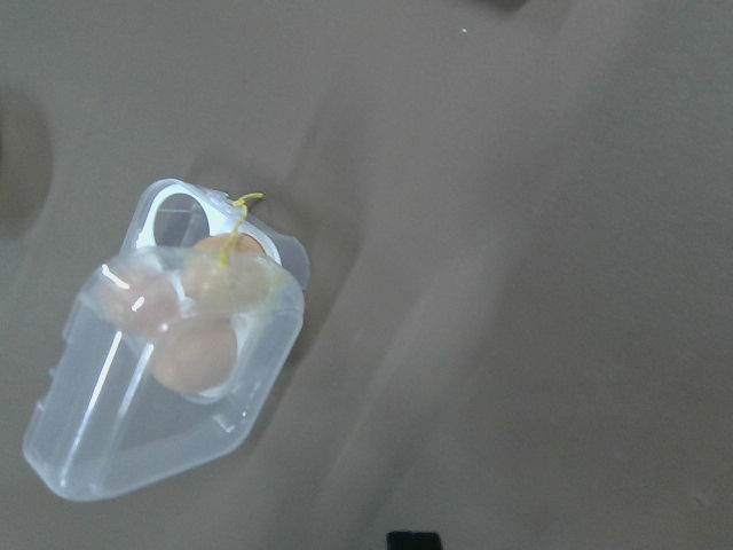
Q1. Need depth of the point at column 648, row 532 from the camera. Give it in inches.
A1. 8.9 in

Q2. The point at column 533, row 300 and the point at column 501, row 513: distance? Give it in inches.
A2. 4.1 in

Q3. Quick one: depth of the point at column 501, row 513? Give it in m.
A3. 0.254 m

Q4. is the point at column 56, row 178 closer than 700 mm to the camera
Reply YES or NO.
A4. YES

